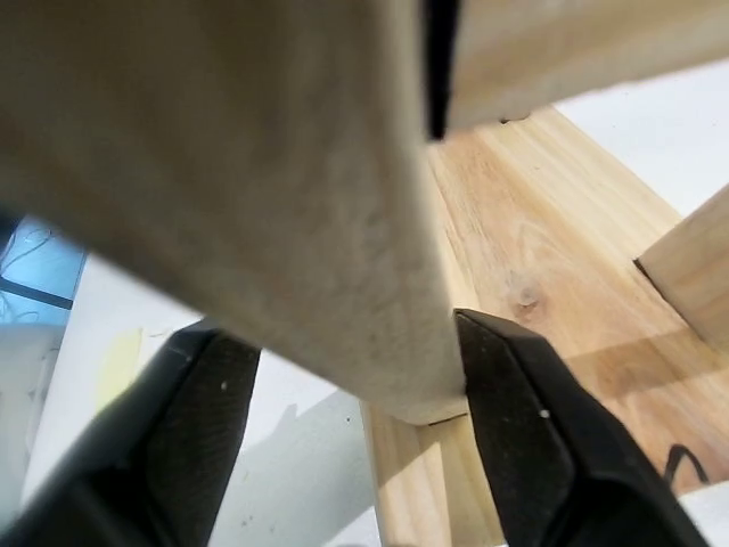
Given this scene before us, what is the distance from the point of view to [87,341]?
278 mm

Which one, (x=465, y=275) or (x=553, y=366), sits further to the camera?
(x=465, y=275)

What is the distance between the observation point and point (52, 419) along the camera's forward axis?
24.3 cm

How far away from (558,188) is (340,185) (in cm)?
19.1

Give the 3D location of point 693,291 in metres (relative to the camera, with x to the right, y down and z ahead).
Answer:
(0.123, -0.001, 0.128)

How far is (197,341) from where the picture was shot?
2.77 inches

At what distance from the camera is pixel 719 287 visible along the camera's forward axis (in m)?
0.12

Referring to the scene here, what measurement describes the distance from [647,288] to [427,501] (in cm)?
12.2

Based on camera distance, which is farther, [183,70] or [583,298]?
[583,298]

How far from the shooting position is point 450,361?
0.07 meters

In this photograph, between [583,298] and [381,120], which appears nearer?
[381,120]

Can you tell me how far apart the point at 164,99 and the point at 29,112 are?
12 millimetres

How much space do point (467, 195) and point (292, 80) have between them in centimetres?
18.1

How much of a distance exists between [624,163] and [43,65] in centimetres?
24.7

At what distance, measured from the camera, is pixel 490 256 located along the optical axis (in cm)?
16.6

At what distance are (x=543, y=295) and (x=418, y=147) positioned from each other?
131 mm

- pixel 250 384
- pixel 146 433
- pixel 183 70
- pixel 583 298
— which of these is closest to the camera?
pixel 183 70

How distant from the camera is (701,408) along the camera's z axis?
0.12m

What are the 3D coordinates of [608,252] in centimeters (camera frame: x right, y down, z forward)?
(11.1, -1.8, 15.7)

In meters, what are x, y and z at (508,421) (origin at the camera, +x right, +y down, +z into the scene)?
(0.029, 0.025, 0.068)

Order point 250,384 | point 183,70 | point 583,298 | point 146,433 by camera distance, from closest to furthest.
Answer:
point 183,70
point 146,433
point 250,384
point 583,298

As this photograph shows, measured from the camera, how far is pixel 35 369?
28.1 cm

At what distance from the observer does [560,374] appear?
0.213 ft
